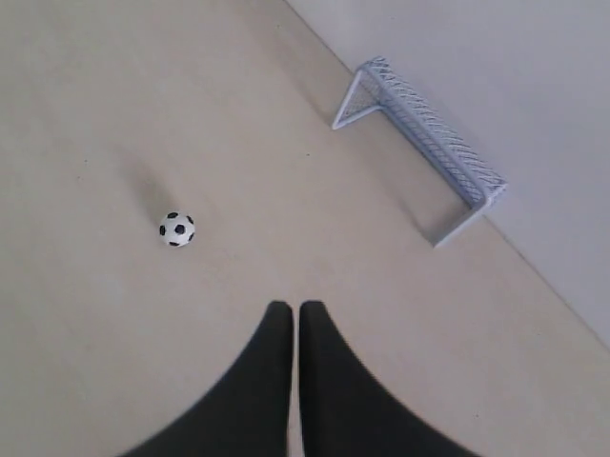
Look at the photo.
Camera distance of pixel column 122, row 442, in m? About 0.398 m.
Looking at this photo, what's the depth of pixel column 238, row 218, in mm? About 515 mm.
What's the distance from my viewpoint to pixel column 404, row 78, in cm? About 57.7 cm.
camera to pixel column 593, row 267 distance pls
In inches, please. About 19.6 in.
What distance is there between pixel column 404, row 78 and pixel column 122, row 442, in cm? About 48.5 cm.
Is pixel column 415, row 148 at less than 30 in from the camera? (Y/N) Y.
